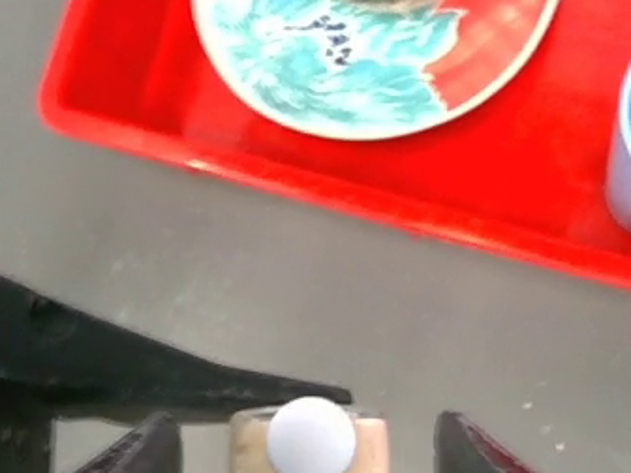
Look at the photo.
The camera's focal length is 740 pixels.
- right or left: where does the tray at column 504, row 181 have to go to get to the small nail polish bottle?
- Left.
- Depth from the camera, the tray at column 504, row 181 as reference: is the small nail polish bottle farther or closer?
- Closer.
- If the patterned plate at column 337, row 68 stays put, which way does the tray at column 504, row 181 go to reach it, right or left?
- Left.
